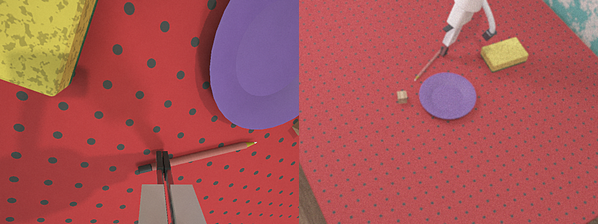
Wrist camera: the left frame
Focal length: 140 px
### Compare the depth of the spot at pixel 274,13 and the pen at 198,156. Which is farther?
the pen at 198,156

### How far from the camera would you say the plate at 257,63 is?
Depth: 0.133 m.

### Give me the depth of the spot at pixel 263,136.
I'd say 0.179 m.

